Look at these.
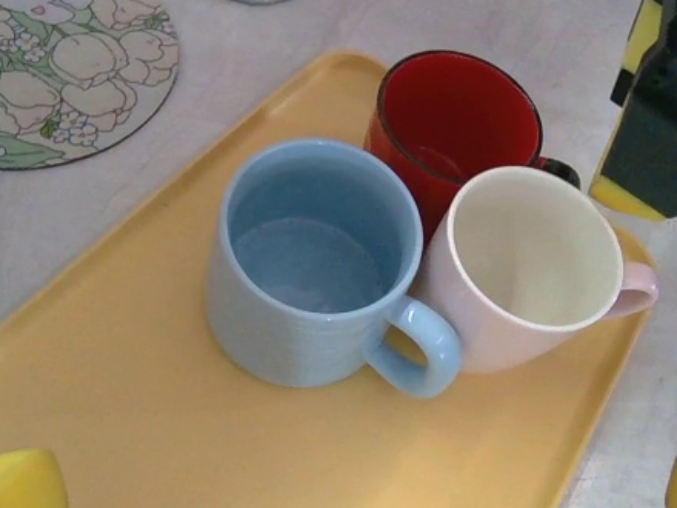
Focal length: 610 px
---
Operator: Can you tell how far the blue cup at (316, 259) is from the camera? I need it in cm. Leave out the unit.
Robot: 34
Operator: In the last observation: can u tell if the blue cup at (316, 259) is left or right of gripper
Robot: left
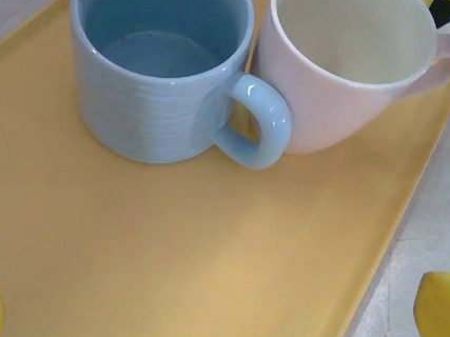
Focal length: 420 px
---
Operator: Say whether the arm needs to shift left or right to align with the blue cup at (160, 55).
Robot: left
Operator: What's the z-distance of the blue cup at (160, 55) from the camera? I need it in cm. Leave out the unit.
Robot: 28
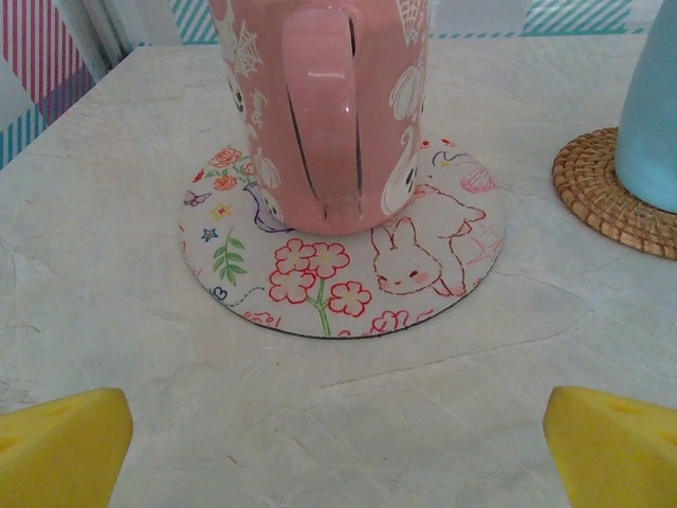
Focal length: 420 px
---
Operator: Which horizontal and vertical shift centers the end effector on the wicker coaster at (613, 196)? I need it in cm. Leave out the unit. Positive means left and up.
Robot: -14, 1
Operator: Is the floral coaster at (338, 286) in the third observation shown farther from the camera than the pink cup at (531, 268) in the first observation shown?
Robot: No.
